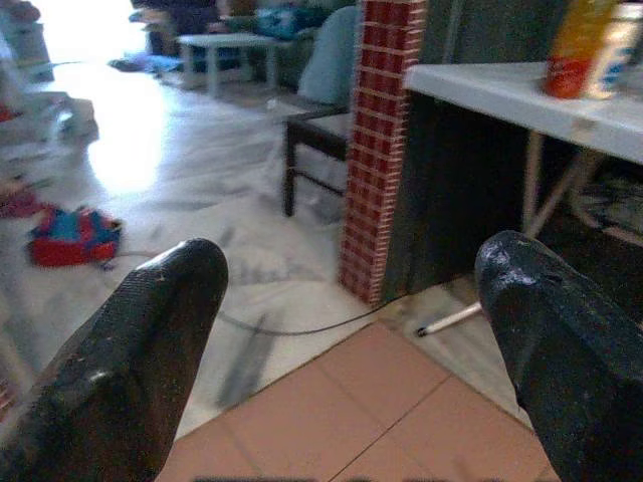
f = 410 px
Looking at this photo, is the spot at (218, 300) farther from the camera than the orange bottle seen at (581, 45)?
No.
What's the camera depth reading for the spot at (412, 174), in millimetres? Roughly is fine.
1030 mm.
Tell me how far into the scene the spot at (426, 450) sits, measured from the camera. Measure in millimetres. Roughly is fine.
878 mm.
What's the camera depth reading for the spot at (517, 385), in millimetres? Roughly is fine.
77 mm.
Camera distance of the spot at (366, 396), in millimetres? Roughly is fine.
975 mm.
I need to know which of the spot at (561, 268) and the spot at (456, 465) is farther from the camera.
The spot at (456, 465).
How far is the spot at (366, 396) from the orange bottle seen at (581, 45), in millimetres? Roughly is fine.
815 mm.
